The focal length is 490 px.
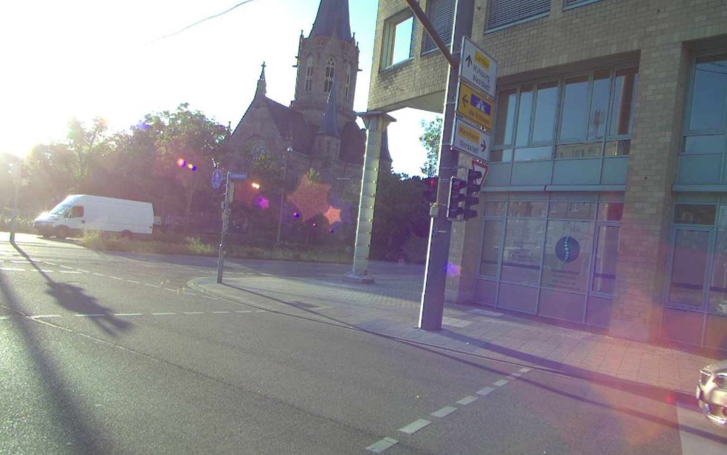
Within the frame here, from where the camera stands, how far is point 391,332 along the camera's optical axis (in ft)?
33.4

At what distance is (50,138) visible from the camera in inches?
3188

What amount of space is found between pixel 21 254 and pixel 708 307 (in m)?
20.1

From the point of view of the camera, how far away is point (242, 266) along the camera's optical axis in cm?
2517

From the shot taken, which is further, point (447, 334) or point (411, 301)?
point (411, 301)

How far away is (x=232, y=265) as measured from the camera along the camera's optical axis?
82.1 feet

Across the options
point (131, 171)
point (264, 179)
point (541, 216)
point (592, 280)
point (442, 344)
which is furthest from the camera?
point (131, 171)

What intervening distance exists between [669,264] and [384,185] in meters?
60.9

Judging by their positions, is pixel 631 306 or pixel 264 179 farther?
pixel 264 179

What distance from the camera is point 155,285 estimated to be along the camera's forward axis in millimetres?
13303

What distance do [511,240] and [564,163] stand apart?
8.76ft

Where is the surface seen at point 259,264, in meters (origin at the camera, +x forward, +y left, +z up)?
(28.16, 5.95, -2.02)

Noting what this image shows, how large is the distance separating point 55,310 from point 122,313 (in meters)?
0.98

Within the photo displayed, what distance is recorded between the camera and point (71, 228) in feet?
96.7

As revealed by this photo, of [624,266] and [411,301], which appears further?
[411,301]

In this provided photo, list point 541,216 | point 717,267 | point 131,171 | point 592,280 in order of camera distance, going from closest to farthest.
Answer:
point 717,267, point 592,280, point 541,216, point 131,171

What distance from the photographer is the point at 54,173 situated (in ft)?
248

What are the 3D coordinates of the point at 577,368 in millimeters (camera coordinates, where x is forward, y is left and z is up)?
(8349, -3686, -2328)

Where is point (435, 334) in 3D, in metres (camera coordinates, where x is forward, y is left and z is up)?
(10.25, -1.51, -2.16)

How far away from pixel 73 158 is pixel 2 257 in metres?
74.1

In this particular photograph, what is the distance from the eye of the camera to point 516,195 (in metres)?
15.1

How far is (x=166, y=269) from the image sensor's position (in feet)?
60.6

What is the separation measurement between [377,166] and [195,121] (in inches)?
1137
